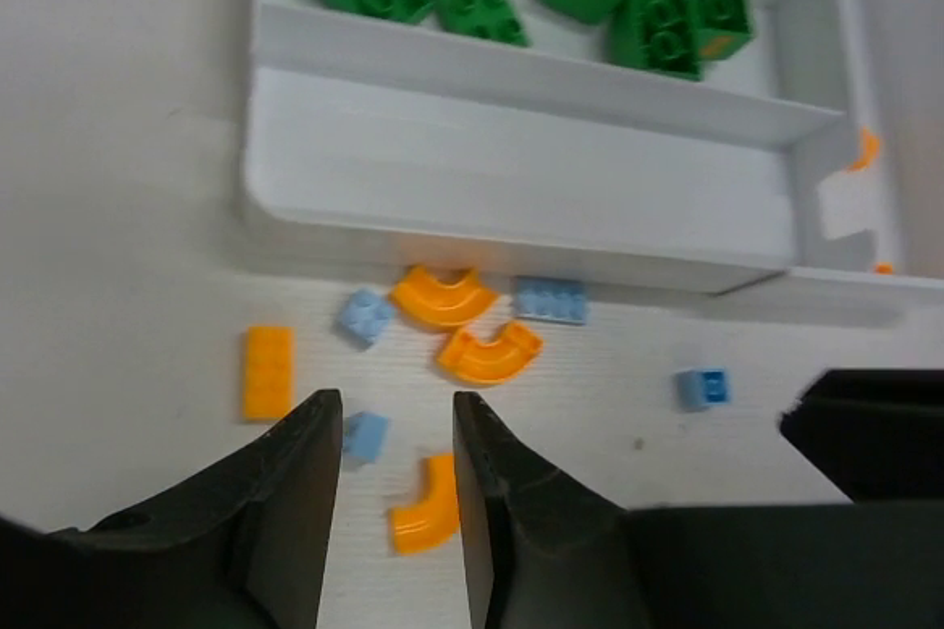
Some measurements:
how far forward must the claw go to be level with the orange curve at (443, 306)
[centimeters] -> About 8.0 centimeters.
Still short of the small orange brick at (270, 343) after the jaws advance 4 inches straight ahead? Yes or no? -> No.
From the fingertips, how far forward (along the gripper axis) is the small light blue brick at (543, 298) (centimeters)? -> About 9.4 centimeters.
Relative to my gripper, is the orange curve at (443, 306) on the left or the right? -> Right.
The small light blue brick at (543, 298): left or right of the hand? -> Right.
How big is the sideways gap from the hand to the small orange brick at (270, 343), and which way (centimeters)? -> 4.9 centimeters left.
